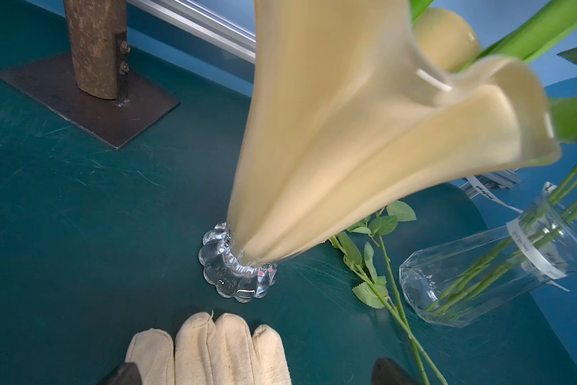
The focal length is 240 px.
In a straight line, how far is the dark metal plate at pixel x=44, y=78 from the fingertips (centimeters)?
37 centimetres

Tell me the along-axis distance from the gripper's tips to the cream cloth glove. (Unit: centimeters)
6 centimetres

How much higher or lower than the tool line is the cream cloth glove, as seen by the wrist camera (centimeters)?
10 centimetres down

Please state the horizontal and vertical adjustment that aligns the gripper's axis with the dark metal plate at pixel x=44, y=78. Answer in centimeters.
24 centimetres left, 10 centimetres up

